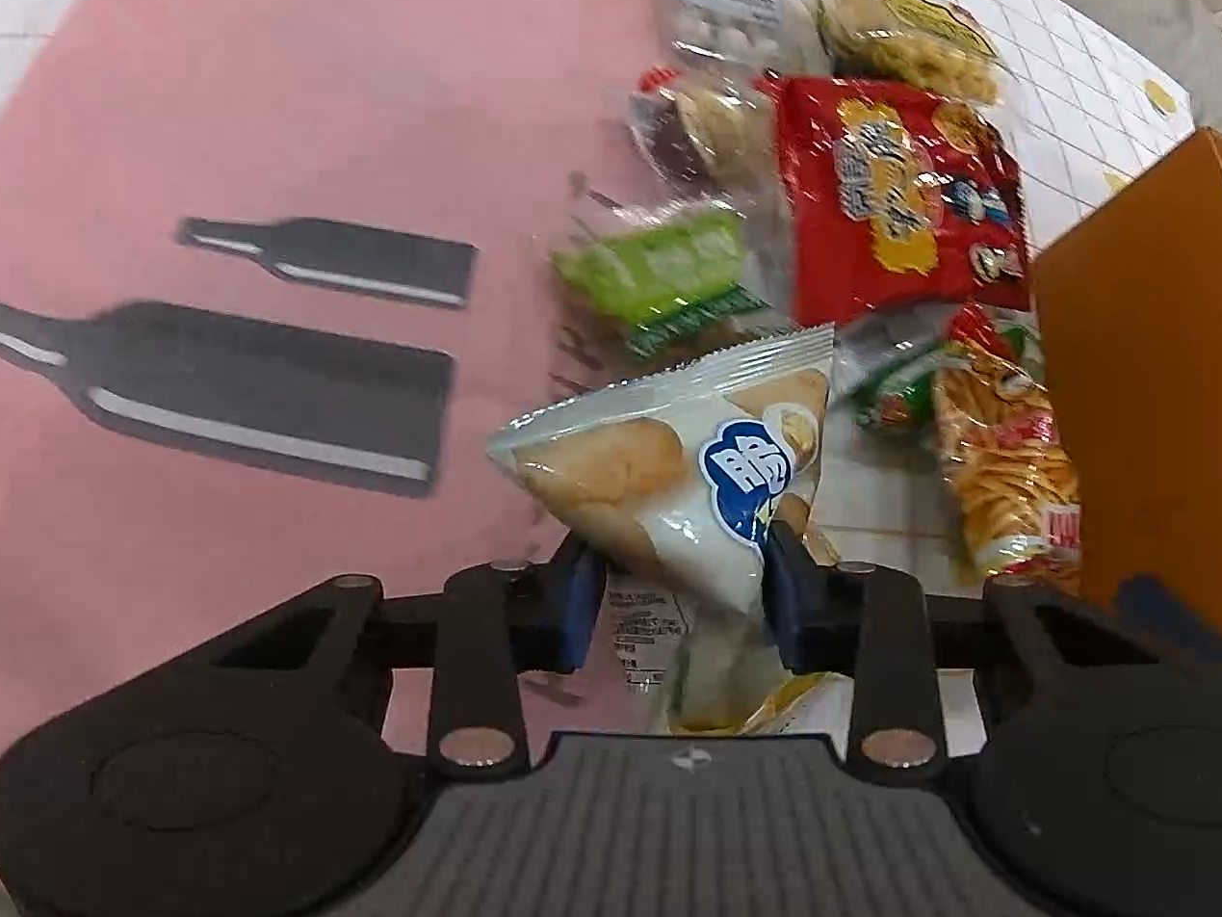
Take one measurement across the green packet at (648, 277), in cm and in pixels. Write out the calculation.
Real size ≈ 5.0 cm
Opposite edges: (587, 302), (745, 238)
Apparent size = √((745 − 587)² + (302 − 238)²) = 170 px
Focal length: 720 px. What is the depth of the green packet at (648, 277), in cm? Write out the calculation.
Depth = focal length × real size ÷ apparent size = 720 × 5.0 ÷ 170 = 21.2 cm
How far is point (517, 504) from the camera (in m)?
0.193
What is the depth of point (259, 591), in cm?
15.8
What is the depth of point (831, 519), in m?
0.226
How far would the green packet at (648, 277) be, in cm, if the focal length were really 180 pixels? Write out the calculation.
Depth = focal length × real size ÷ apparent size = 180 × 5.0 ÷ 170 = 5.3 cm
